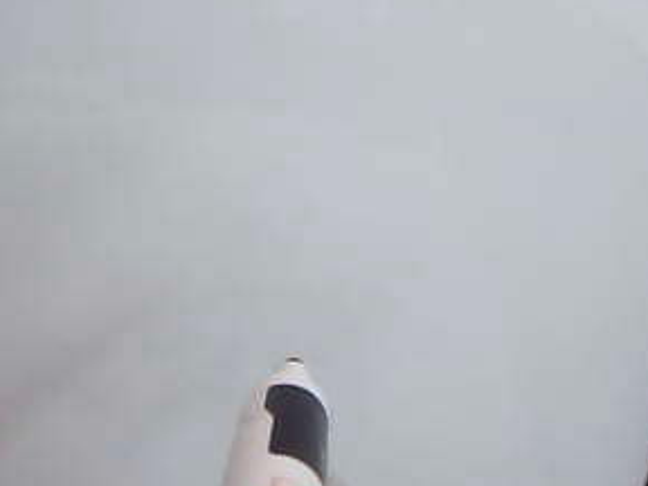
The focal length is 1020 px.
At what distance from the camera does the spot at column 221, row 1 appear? Relative to the camera, the spot at column 221, row 1 sits at a depth of 32.8 centimetres.
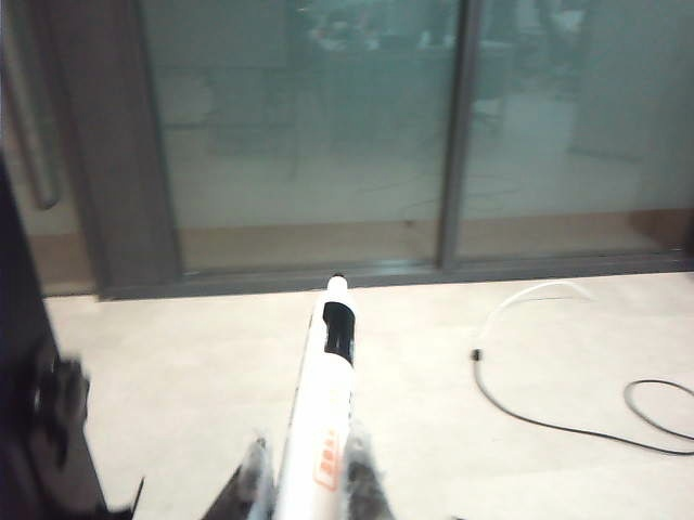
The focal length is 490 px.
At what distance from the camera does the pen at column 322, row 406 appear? Relative to the camera, the pen at column 322, row 406 sits at a depth of 10.7 centimetres.
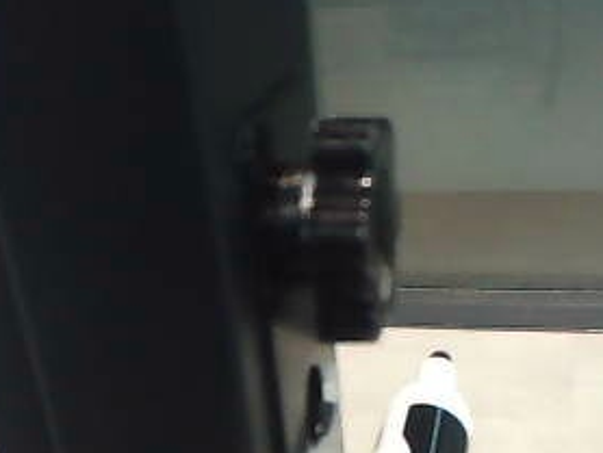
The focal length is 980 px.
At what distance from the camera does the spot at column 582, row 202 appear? Relative to the camera, the spot at column 582, row 202 sits at a depth of 172.4 centimetres.
